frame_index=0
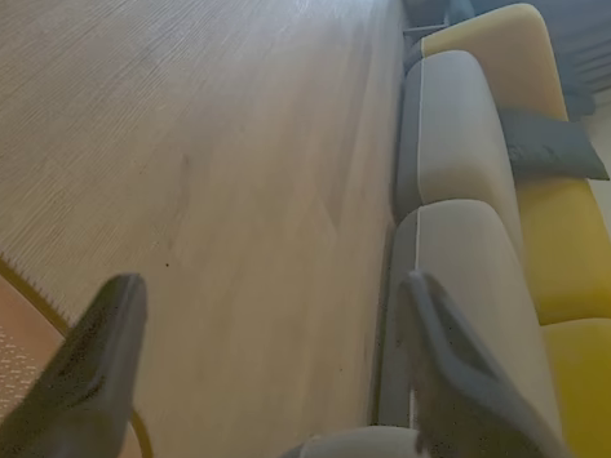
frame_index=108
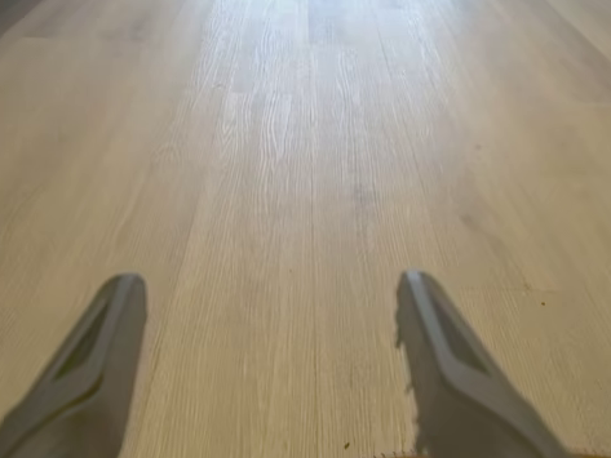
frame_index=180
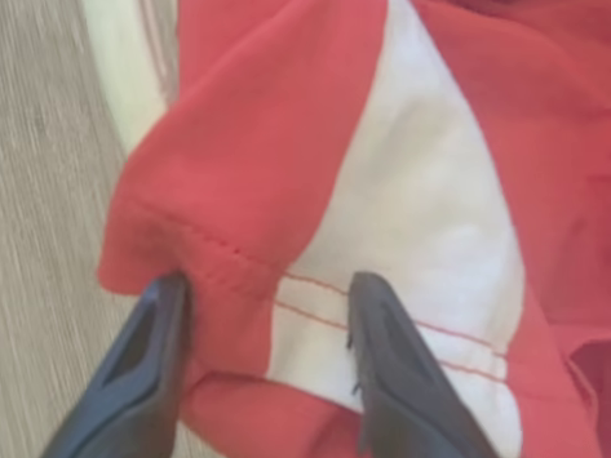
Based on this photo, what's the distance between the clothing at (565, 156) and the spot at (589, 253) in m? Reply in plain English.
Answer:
distance from the clothing at (565, 156) to the spot at (589, 253) is roughly 0.03 m
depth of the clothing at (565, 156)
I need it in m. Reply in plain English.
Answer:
The range from the camera to the clothing at (565, 156) is 0.20 m.
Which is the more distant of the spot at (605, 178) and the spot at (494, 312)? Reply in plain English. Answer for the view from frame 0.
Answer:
Measured from the camera, the farther of the spot at (605, 178) and the spot at (494, 312) is the spot at (605, 178).
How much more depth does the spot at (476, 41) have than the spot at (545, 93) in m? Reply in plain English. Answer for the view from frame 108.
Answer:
The spot at (476, 41) is more remote from the camera than the spot at (545, 93) by 0.26 m.
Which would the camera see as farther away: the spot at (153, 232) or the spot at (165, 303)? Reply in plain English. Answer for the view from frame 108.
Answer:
Of the spot at (153, 232) and the spot at (165, 303), the more remote from the camera is the spot at (153, 232).
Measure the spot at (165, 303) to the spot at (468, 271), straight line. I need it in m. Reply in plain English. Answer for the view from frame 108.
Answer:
The spot at (165, 303) and the spot at (468, 271) sit about 0.42 m from each other.
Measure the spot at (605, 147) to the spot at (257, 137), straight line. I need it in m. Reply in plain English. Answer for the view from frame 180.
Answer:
From the spot at (605, 147) to the spot at (257, 137) it is 0.15 m.
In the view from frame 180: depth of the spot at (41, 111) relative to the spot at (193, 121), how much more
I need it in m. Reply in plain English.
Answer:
The front-to-back separation from the spot at (193, 121) back to the spot at (41, 111) is 0.19 m.
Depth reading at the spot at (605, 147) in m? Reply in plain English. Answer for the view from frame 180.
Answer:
Looking through the camera, the spot at (605, 147) is about 0.20 m away.
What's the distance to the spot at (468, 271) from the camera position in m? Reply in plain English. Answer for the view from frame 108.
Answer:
The photo places the spot at (468, 271) at a depth of 0.90 m.
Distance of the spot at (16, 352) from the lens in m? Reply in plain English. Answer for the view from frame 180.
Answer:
Relative to the camera, the spot at (16, 352) sits at a depth of 0.29 m.
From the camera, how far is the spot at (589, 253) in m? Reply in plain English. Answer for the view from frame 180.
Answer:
In camera coordinates, the spot at (589, 253) has a depth of 0.20 m.
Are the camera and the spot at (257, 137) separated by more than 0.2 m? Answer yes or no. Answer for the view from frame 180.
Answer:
no
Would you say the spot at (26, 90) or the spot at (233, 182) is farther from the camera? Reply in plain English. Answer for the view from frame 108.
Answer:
Of the spot at (26, 90) and the spot at (233, 182), the one sitting further away is the spot at (26, 90).
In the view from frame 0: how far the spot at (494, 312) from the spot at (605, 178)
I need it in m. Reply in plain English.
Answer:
The direct distance between the spot at (494, 312) and the spot at (605, 178) works out to 1.69 m.
